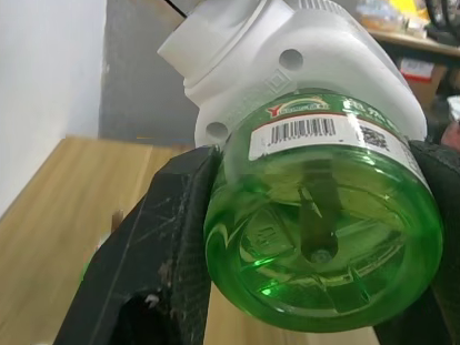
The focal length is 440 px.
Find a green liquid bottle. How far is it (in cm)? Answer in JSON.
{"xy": [325, 225], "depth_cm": 7.4}
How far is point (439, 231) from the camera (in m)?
0.07
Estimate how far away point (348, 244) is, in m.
0.08
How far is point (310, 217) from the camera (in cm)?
7.3
